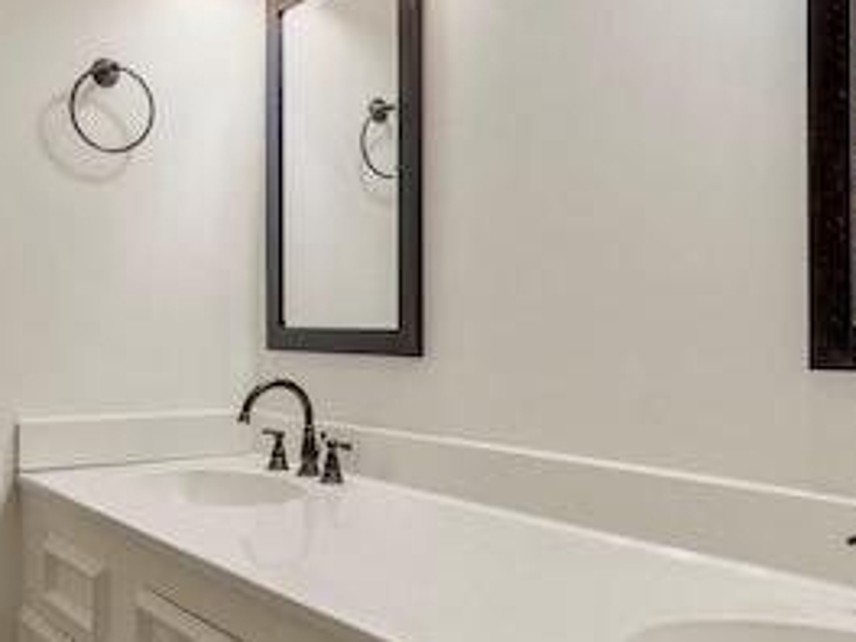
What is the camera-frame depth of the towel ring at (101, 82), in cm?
207.2
